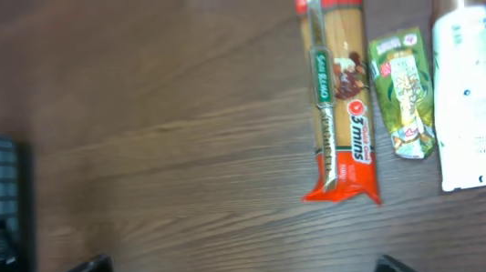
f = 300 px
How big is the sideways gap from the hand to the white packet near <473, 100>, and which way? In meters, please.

0.24m to the right

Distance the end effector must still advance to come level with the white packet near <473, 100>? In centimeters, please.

23cm

